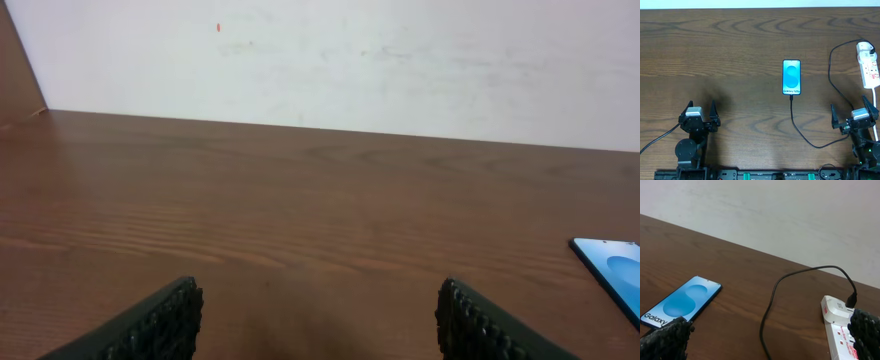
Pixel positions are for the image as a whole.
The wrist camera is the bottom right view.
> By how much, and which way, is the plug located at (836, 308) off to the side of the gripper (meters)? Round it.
Looks like 0.15 meters to the right.
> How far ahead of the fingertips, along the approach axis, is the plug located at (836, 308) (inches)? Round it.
Roughly 8 inches ahead of the tips.
